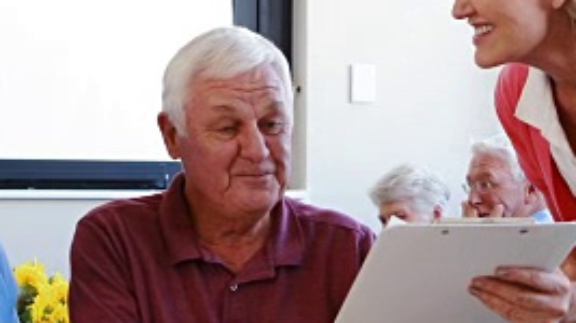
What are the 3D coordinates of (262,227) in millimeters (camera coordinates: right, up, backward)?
(-35, -90, -2147)

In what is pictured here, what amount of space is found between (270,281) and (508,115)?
44 centimetres

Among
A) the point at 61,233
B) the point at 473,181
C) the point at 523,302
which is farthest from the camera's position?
the point at 61,233

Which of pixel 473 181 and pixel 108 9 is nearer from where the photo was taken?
pixel 473 181

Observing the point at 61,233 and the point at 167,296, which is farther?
the point at 61,233

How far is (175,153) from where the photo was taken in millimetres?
2210

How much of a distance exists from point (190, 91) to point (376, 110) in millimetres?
2519

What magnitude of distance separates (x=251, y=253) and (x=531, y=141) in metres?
0.43

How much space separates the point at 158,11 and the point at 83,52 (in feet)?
0.85

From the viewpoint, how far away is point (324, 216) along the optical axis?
2193 mm

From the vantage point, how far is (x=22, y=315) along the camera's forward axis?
322cm

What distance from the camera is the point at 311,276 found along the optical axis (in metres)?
2.13

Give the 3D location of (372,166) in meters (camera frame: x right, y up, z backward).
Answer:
(0.25, -0.02, -4.65)

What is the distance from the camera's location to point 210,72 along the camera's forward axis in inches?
84.7

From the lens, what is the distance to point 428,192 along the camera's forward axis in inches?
161

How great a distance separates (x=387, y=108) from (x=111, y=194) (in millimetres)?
854

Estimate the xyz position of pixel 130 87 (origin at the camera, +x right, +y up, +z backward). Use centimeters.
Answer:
(-46, 22, -463)

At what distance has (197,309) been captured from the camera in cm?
209

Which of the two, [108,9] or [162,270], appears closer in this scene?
[162,270]

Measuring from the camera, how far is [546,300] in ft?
5.82

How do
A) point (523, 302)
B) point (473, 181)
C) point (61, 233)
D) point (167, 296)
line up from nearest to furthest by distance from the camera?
1. point (523, 302)
2. point (167, 296)
3. point (473, 181)
4. point (61, 233)

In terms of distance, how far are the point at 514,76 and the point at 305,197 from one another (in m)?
2.32

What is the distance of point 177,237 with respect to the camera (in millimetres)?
2112
